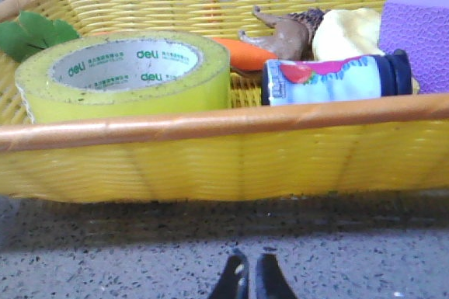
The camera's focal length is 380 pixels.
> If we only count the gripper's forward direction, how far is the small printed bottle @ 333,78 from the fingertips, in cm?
approximately 11.3 cm
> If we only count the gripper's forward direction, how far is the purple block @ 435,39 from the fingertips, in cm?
approximately 16.4 cm
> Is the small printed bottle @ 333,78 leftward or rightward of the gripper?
right
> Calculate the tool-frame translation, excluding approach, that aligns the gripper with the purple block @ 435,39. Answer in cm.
right: 12.4 cm; up: 6.8 cm
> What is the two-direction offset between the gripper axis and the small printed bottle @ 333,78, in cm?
right: 4.7 cm; up: 4.9 cm
